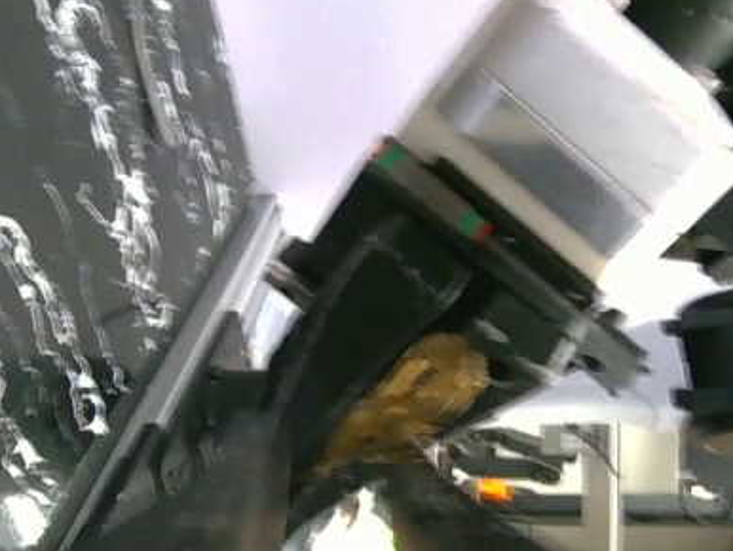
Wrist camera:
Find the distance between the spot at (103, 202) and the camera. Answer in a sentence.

Judging by eye, the spot at (103, 202) is 448 mm from the camera.

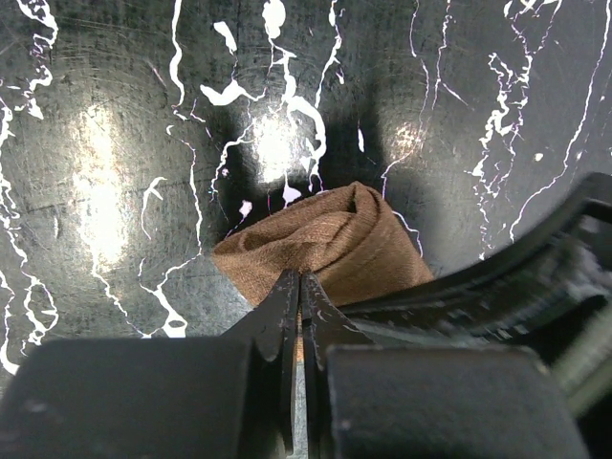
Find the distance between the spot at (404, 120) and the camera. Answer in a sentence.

Judging by eye, the spot at (404, 120) is 168 mm from the camera.

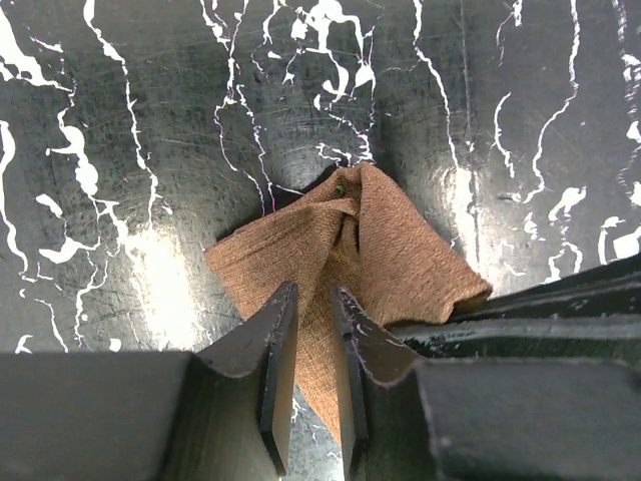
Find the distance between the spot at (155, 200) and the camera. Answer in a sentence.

Judging by eye, the spot at (155, 200) is 170 mm from the camera.

